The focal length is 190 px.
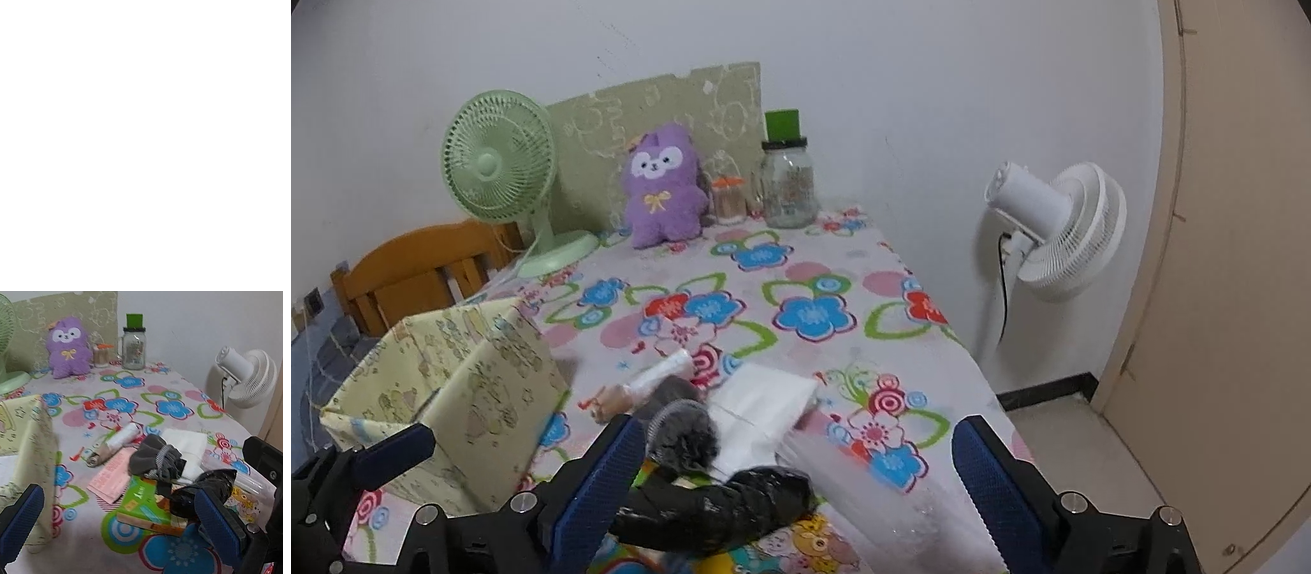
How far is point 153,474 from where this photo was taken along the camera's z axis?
0.21 m

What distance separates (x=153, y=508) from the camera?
18.3 centimetres

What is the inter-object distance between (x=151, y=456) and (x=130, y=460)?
1.02 inches

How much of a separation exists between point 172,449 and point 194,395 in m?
0.29

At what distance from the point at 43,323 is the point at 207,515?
73.4 centimetres

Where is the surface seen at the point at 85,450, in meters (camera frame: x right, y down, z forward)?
(-0.086, 0.028, 0.284)

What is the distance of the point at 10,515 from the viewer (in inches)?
2.61

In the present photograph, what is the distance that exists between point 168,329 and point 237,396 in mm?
407

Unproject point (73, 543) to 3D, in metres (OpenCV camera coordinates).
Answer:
(-0.068, 0.118, 0.165)

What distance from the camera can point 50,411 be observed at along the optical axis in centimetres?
37.6

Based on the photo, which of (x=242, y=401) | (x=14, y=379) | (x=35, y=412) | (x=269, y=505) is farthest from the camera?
(x=242, y=401)

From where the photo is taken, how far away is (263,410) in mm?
1157

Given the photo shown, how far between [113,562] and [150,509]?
6.7 centimetres

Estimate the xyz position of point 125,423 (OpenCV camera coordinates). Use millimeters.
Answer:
(-29, -17, 350)

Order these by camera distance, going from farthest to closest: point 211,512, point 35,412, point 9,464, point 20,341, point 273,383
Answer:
point 273,383 > point 20,341 > point 9,464 > point 35,412 > point 211,512

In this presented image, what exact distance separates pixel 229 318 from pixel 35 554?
106.2cm

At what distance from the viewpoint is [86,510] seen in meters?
0.20

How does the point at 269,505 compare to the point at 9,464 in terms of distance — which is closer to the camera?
the point at 269,505

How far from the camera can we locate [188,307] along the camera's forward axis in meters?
0.66

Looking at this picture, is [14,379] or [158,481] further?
[14,379]

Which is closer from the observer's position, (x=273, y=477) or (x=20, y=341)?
(x=273, y=477)

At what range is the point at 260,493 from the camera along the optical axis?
22.5 centimetres

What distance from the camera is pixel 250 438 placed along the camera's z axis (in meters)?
0.11
